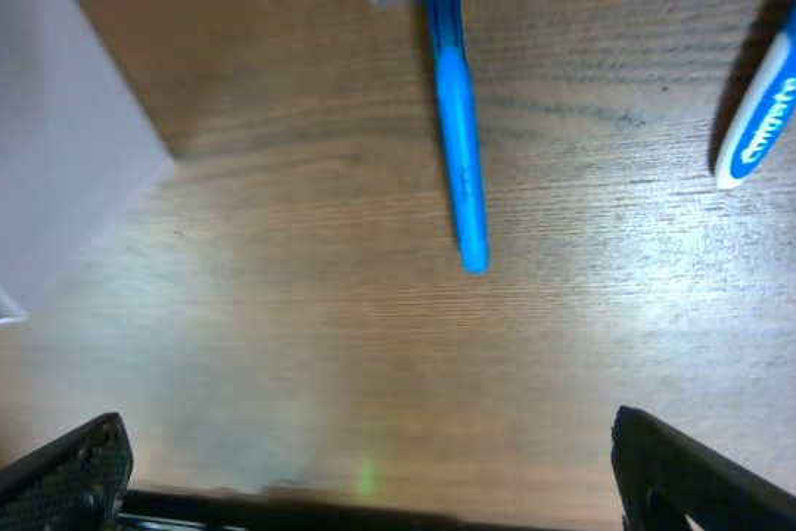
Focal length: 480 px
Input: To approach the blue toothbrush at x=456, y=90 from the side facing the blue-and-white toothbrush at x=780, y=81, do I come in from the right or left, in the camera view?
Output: right
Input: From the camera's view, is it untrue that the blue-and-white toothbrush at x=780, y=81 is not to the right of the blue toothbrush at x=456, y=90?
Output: yes
